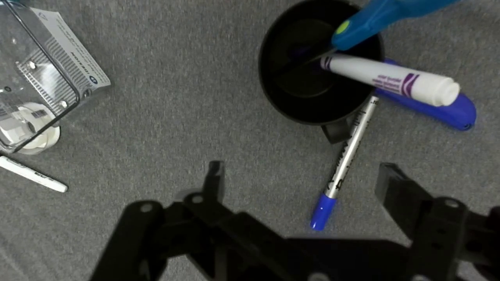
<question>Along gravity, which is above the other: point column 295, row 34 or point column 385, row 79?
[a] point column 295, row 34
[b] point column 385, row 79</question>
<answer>b</answer>
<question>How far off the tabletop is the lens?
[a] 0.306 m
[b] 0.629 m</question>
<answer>a</answer>
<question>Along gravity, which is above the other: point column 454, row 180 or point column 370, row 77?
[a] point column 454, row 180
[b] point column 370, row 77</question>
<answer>b</answer>
